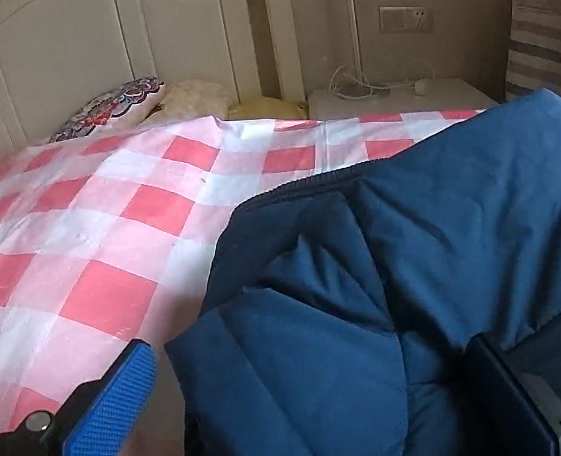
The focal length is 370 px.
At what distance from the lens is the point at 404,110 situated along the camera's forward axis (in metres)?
0.87

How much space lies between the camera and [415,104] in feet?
2.91

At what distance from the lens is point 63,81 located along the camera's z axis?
105.4 cm

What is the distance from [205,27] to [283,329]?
1090mm

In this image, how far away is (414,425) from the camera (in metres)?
0.10

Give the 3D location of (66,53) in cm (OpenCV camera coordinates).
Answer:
(-72.2, -57.9, 99.9)

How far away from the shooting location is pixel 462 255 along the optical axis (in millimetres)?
135

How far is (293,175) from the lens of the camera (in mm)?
386

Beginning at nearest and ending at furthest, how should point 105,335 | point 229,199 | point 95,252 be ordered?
point 105,335 < point 95,252 < point 229,199

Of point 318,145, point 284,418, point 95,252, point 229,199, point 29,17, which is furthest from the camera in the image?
point 29,17

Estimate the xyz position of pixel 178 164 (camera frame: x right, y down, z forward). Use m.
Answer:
(-0.116, -0.072, 0.407)

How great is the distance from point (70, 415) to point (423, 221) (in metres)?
0.14

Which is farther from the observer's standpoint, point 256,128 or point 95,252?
point 256,128

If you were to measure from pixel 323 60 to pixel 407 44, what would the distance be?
10.60 inches

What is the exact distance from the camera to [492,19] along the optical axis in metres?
0.92

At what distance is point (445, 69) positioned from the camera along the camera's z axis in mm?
1045

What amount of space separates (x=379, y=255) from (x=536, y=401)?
0.08 metres

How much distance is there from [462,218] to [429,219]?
1.5 cm

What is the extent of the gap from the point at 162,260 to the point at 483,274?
0.24 metres

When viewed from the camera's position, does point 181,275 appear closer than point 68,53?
Yes

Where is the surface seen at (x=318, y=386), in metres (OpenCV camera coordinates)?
(0.011, 0.049, 0.109)

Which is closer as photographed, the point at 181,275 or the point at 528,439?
the point at 528,439

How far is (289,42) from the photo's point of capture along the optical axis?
100.1cm
